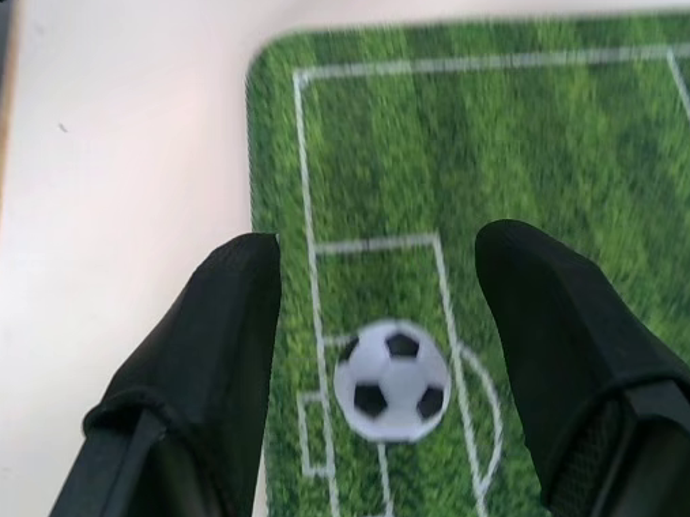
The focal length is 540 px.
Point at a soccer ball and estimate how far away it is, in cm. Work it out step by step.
Position in the image: (392, 385)
Edges: (334, 380), (449, 380)
Size in the image = 449 - 334 = 115 px
Actual size: about 2.5 cm
Depth = focal length * actual size / size in the image = 540 * 2.5 / 115 = 11.7 cm
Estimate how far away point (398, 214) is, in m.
0.14
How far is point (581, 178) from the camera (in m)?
0.14
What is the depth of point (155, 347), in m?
0.06
